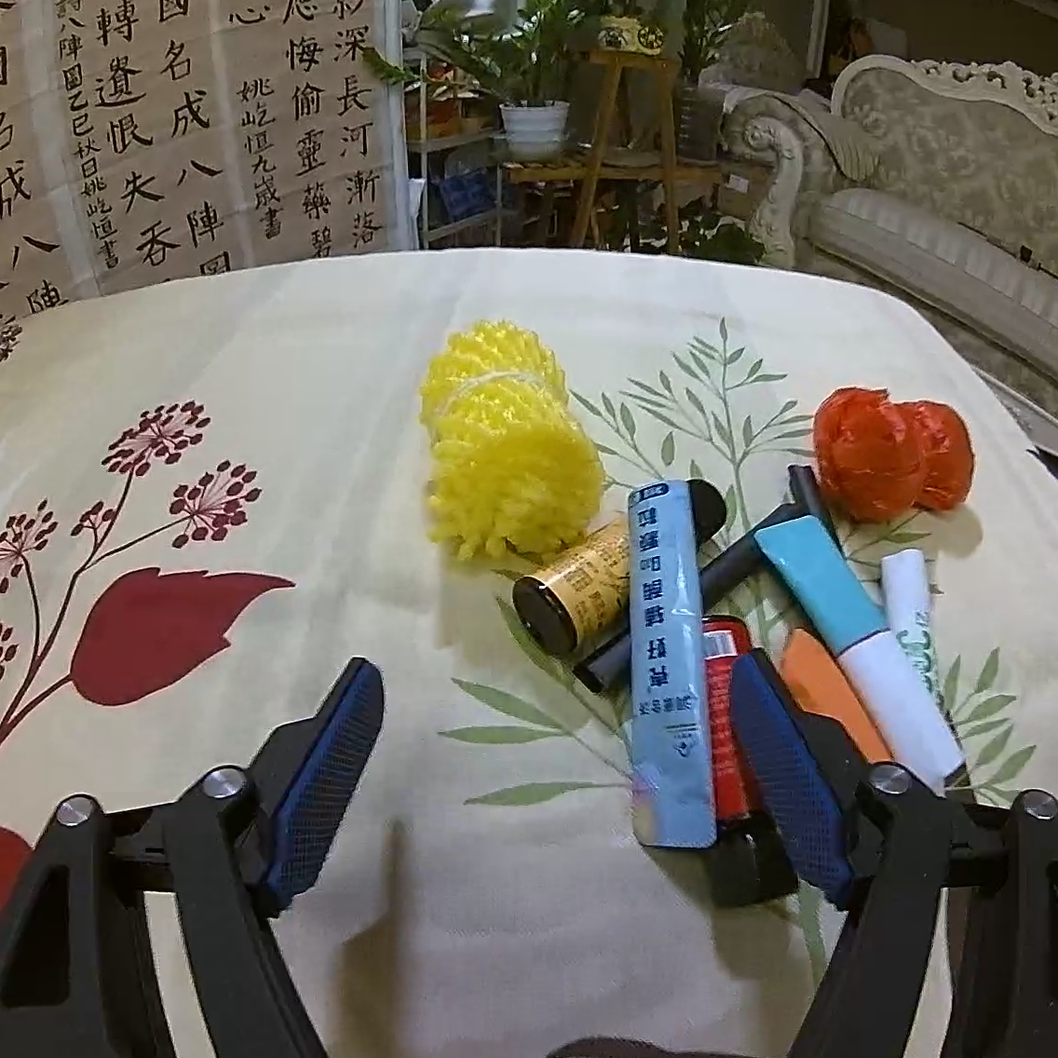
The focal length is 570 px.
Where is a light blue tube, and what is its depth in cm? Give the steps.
Pixel: (669, 685)
Endpoints: (631, 667), (703, 663)
Size in the image = sqrt((703 - 631)^2 + (667 - 663)^2) = 72 px
Actual size ≈ 1.7 cm
Distance from the camera = focal length * actual size / size in the image = 570 * 1.7 / 72 = 13.5 cm
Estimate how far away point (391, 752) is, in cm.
13.2
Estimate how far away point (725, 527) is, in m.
0.189
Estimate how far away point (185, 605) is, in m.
0.156
